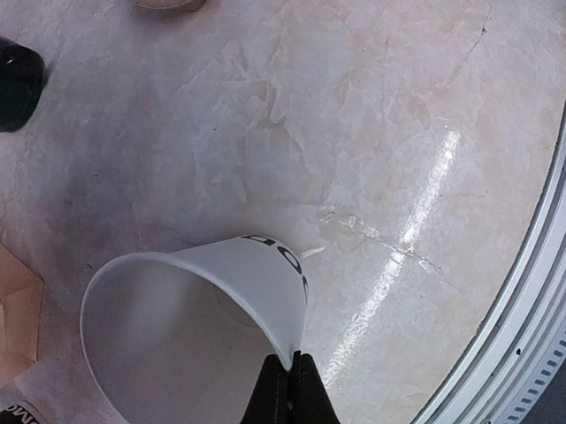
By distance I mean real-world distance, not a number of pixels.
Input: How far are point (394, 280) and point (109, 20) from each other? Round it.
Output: ~30 cm
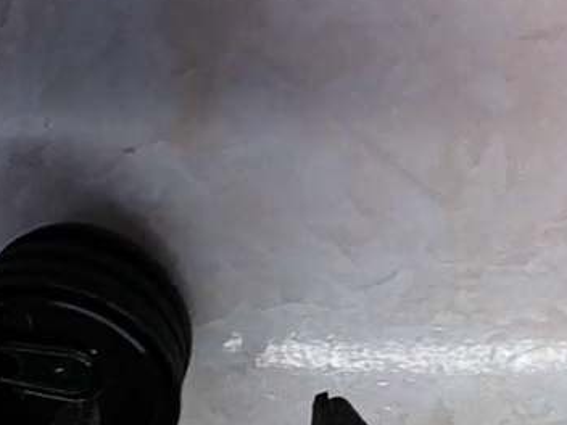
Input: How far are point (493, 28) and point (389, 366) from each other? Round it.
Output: ~14 cm
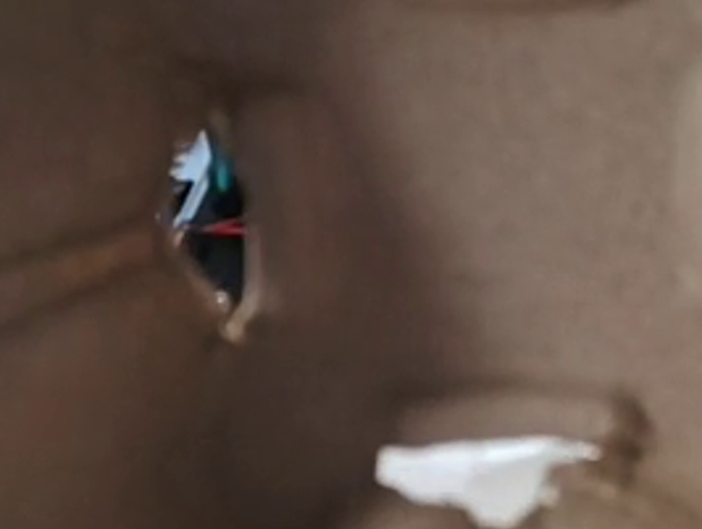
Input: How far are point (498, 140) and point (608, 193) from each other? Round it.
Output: ~1 cm
